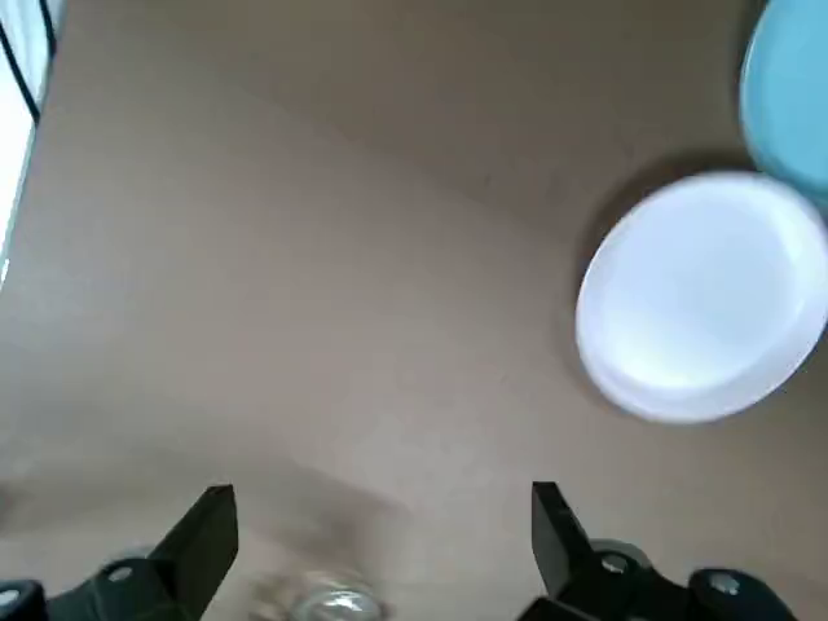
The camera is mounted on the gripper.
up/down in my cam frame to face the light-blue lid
up

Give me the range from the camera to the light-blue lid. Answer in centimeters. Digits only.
33.4

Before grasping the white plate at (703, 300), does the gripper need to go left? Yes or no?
no

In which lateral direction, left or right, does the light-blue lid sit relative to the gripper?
right

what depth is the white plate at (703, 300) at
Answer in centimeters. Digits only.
37.5

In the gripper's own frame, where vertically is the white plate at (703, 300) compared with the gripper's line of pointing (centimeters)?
up 3.8

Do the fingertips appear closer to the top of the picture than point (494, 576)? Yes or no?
yes

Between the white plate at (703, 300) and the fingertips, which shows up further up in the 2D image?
the white plate at (703, 300)

